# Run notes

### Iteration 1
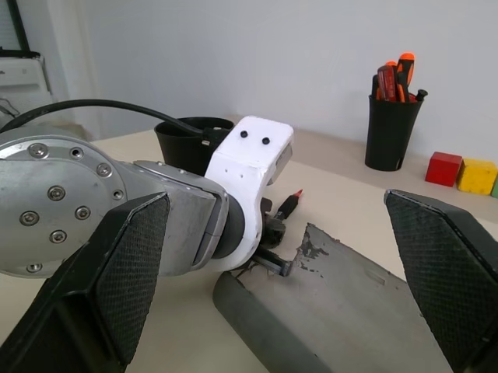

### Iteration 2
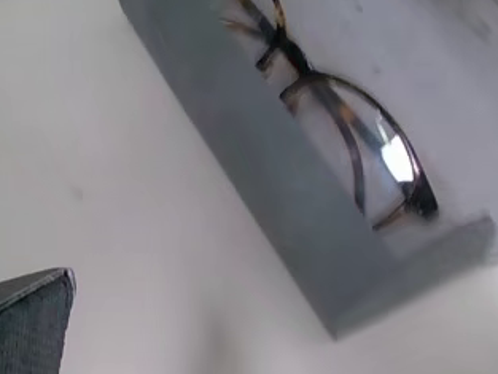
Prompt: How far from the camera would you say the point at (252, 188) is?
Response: 19.7 cm.

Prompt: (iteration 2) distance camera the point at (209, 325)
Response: 17.5 cm.

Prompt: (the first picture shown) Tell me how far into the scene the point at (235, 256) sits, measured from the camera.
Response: 21.1 cm.

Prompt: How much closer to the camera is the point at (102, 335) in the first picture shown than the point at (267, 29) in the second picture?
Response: 18.2 cm.

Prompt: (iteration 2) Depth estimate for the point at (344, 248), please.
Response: 17.6 cm.

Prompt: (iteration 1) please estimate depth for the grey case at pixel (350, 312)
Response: 21.7 cm.

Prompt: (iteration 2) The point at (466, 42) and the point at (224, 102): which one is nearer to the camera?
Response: The point at (224, 102).

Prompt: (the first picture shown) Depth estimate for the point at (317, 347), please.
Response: 19.1 cm.

